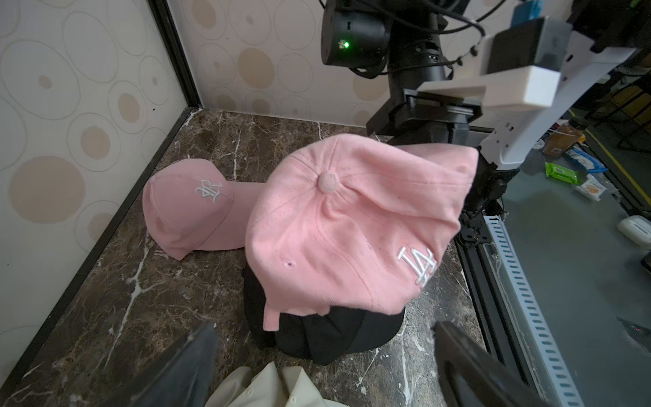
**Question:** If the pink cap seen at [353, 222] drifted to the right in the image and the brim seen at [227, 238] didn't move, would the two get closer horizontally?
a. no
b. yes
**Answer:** a

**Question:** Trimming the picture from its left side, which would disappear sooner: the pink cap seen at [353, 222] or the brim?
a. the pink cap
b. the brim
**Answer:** b

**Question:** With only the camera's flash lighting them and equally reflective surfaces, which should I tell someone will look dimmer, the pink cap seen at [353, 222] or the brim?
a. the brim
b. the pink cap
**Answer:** a

